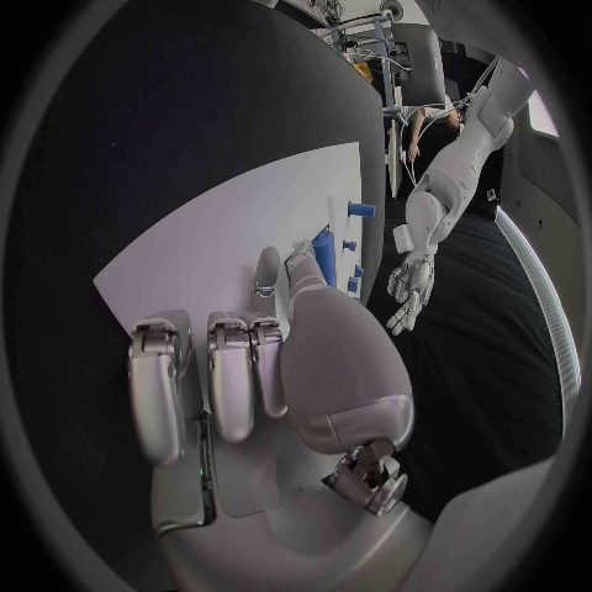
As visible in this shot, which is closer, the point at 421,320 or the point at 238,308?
the point at 238,308

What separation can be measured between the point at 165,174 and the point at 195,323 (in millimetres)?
77

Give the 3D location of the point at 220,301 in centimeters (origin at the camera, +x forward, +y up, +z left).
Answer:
(11.3, -0.4, 5.2)

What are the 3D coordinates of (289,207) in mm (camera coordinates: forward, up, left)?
(150, 67, 2)

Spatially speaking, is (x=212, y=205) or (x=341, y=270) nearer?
(x=212, y=205)

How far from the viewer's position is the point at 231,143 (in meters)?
0.094

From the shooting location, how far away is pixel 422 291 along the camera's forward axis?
31.9 cm

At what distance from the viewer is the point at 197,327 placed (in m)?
0.102

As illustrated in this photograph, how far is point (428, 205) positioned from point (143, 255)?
1.393 feet

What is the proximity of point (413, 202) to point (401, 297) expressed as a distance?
19.0 centimetres

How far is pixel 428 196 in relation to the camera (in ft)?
0.820

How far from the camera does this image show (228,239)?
10.9 centimetres

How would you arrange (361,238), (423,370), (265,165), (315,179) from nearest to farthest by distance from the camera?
1. (265,165)
2. (315,179)
3. (361,238)
4. (423,370)

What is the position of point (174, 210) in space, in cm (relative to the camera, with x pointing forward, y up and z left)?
(7.7, 4.0, 6.8)

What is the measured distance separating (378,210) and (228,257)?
0.552 metres

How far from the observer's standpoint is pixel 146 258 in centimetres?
6.9

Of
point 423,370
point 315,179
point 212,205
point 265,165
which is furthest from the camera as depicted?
point 423,370

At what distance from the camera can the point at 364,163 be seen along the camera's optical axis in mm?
310

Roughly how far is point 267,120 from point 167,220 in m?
0.104

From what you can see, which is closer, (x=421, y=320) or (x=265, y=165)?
(x=265, y=165)

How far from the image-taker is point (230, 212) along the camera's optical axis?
0.347 feet

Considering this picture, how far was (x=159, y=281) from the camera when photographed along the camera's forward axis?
0.253 feet

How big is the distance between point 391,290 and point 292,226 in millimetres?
350
